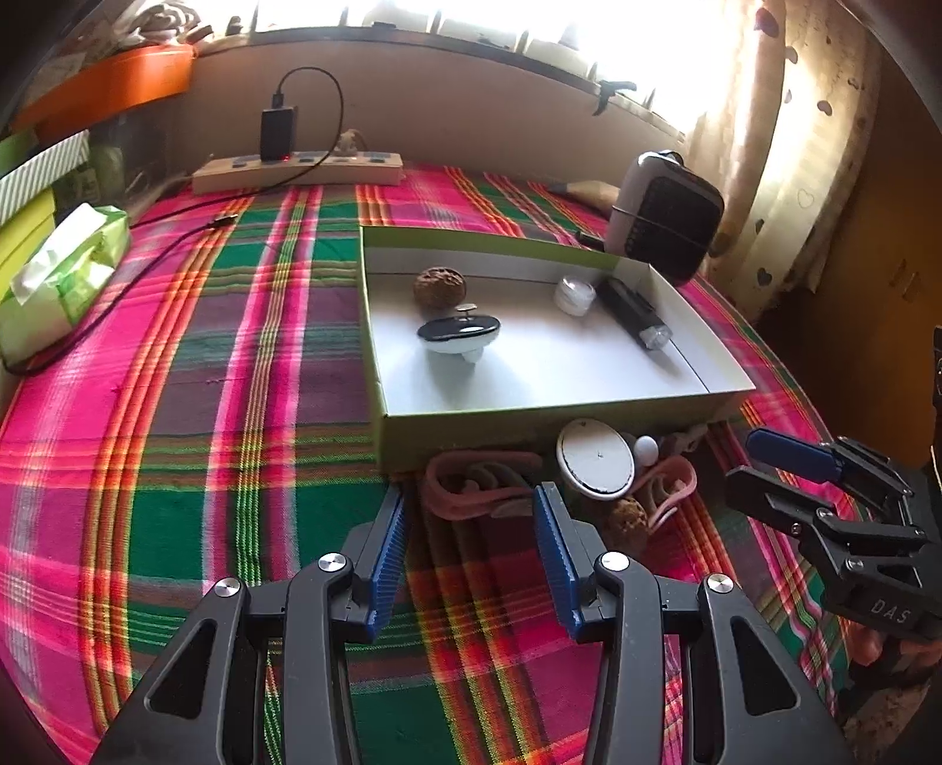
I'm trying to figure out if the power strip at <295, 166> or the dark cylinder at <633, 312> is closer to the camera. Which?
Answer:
the dark cylinder
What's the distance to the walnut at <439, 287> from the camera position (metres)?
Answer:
0.191 m
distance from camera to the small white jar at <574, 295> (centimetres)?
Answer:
23.3 cm
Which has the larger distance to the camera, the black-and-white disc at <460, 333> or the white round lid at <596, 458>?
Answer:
the black-and-white disc
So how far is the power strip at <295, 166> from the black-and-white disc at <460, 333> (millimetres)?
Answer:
320 mm
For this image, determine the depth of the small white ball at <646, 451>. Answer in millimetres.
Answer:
137 mm
